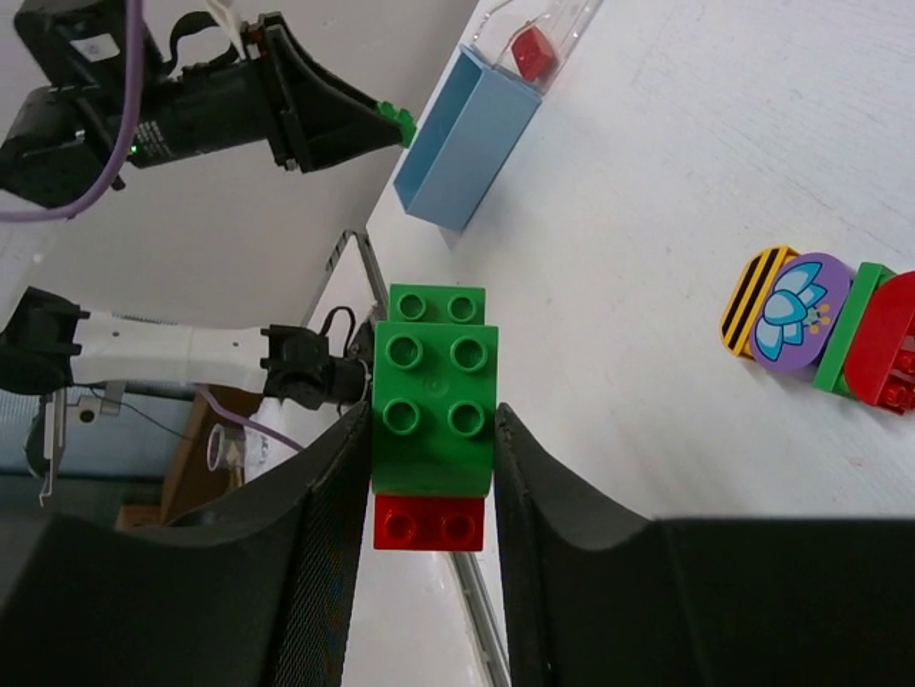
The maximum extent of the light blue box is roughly 0.167 m.
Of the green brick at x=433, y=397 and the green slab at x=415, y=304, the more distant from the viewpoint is the green slab.
